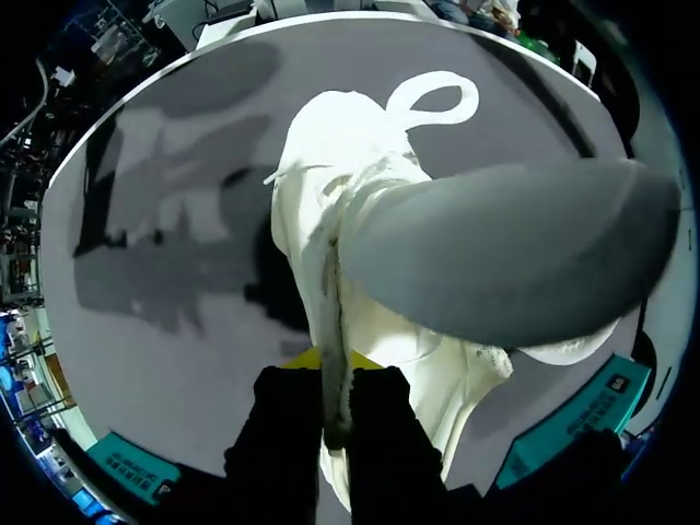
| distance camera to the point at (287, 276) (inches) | 7.2 |
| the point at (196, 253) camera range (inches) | 7.2 |
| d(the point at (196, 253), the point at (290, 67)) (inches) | 8.6 |
